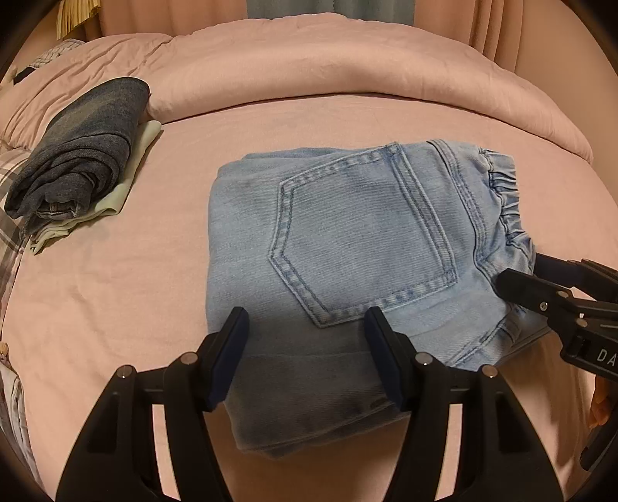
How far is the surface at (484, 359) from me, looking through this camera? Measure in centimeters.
9.5 cm
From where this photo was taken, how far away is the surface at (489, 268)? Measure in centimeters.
11.4 cm
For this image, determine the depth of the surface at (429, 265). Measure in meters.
0.122 m
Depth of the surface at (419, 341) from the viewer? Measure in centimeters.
10.2 cm
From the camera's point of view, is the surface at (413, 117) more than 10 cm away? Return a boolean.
true
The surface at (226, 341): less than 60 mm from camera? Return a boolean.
false
